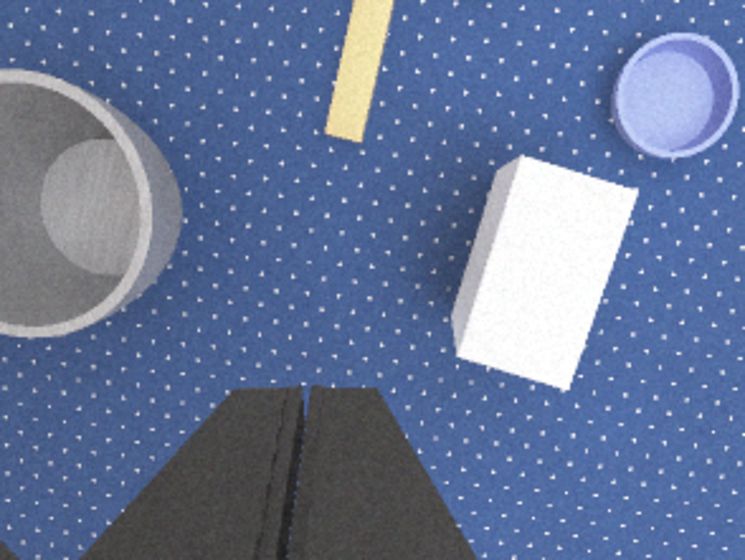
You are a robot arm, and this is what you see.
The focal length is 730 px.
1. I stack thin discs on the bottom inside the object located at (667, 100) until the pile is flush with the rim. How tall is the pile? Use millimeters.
19 mm
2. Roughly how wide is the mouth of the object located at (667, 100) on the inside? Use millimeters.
51 mm
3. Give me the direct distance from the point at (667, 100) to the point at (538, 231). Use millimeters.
146 mm
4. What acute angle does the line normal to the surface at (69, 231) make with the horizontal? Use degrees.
90 deg
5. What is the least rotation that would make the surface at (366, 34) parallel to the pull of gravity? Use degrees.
90 deg
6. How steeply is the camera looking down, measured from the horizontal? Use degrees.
83 deg
